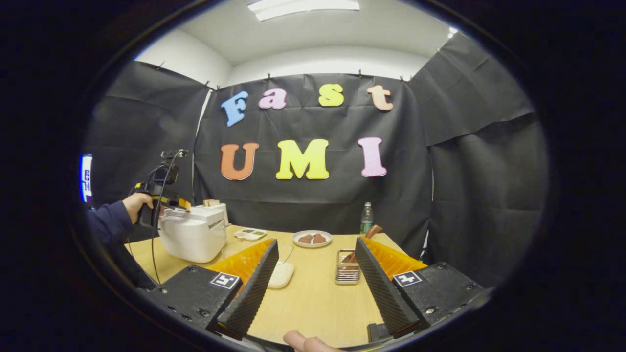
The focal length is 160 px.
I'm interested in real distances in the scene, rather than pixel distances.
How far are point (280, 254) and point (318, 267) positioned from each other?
18.4 centimetres

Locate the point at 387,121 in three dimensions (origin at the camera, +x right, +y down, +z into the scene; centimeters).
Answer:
(54.1, -48.4, 100.3)

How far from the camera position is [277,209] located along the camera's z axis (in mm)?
1016

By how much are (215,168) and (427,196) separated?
1.58 metres

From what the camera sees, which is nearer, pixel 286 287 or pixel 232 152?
pixel 286 287

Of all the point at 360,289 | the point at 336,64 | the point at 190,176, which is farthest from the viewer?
the point at 336,64

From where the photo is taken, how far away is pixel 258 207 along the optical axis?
1.02 meters

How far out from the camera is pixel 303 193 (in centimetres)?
102.0

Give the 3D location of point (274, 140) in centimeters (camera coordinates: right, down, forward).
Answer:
(-28.5, -31.2, 106.4)

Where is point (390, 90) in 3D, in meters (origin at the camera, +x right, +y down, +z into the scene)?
(0.649, -0.857, 1.037)

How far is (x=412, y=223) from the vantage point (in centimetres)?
91.3

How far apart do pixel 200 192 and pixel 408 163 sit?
5.206 ft

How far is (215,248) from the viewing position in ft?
1.42

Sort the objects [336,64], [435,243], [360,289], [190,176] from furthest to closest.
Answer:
[336,64]
[190,176]
[435,243]
[360,289]

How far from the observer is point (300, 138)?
1059 millimetres

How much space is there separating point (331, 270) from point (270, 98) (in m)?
1.32

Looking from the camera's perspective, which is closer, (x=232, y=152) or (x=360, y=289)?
(x=360, y=289)

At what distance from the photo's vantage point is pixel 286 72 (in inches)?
43.12

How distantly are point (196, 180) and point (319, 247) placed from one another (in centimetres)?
108.8

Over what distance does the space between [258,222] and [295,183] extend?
0.41 meters

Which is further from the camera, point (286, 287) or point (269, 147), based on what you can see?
point (269, 147)

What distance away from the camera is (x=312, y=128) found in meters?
1.06

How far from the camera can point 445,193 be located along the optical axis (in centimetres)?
75.4
